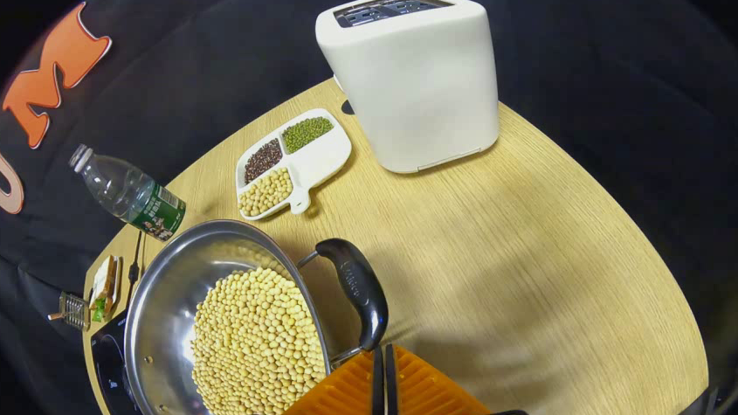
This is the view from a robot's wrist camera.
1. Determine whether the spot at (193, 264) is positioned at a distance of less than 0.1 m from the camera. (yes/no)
No.
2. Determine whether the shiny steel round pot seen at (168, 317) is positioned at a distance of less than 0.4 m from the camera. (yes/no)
Yes.
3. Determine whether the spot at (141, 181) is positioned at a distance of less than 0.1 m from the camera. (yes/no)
No.
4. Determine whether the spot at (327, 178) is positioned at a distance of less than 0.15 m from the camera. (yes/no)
No.
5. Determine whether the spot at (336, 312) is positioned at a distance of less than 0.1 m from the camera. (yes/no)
No.
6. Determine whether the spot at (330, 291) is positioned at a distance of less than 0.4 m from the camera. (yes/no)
Yes.
